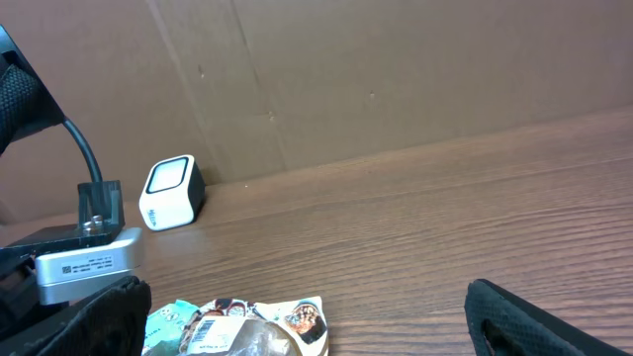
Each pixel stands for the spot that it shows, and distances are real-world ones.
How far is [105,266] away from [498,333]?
0.171m

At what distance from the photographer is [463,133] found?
58.5 cm

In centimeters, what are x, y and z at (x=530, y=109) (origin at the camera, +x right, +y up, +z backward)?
(37.7, 11.7, -55.3)

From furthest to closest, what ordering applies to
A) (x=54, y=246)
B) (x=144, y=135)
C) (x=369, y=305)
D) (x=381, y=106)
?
(x=144, y=135)
(x=381, y=106)
(x=369, y=305)
(x=54, y=246)

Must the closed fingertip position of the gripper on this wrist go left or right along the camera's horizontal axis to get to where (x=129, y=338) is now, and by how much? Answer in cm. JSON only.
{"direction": "left", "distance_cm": 5.0}

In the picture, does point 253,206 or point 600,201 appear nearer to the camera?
point 600,201

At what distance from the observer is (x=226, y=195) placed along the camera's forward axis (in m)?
0.627

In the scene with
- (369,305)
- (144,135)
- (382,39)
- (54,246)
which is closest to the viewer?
(54,246)

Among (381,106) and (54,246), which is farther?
(381,106)

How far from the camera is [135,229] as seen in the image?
179mm

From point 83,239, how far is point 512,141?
0.581 meters

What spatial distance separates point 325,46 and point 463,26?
222 millimetres

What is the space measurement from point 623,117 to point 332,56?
1.554ft

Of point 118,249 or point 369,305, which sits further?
point 369,305

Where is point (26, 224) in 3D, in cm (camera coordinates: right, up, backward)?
(-70.8, -11.9, -78.2)

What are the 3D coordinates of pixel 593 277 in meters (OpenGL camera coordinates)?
(0.243, -0.087, -0.275)

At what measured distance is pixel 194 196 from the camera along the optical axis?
1.873 ft

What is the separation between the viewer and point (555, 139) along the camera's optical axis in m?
0.496

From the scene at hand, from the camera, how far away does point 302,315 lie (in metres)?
0.284

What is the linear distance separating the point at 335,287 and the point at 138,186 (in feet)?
1.911

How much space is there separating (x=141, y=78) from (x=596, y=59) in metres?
0.789

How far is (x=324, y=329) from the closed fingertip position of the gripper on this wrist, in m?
0.204

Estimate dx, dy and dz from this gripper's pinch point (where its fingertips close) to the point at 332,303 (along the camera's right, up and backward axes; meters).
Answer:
(0.020, -0.093, -0.230)

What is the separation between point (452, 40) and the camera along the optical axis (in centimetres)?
51.9

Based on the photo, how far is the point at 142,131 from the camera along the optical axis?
0.664 meters

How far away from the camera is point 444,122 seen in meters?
0.581

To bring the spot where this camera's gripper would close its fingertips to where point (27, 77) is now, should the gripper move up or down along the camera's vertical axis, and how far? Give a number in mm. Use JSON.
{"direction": "up", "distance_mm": 82}
